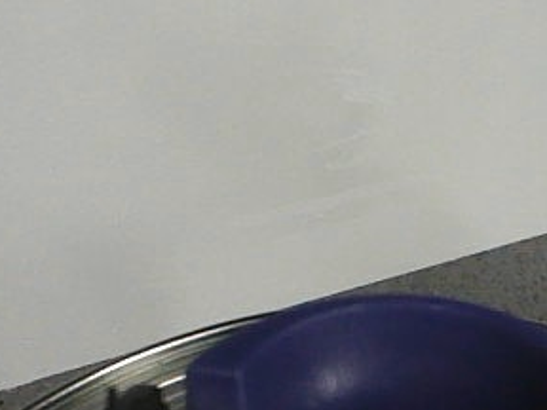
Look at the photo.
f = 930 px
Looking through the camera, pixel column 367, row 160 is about 413 mm away.
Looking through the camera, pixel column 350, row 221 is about 426 mm away.
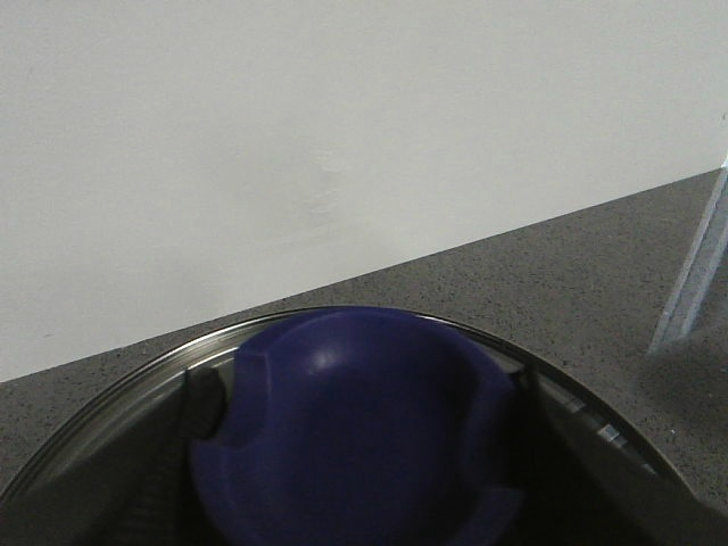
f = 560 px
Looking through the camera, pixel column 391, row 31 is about 366 mm away.
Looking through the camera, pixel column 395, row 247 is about 457 mm away.
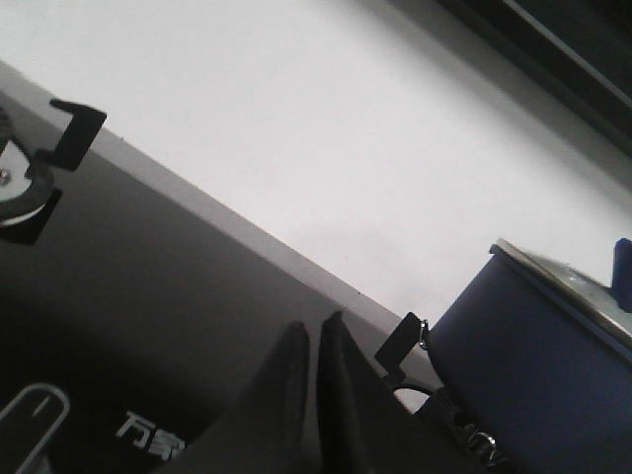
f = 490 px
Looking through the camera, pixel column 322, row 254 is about 575 mm away.
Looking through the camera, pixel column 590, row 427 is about 242 mm away.
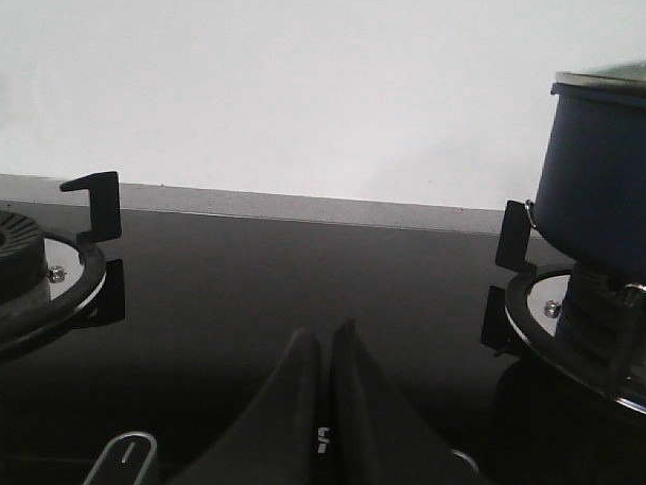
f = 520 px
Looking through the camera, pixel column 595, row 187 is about 250 mm away.
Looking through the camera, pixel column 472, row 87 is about 518 mm away.
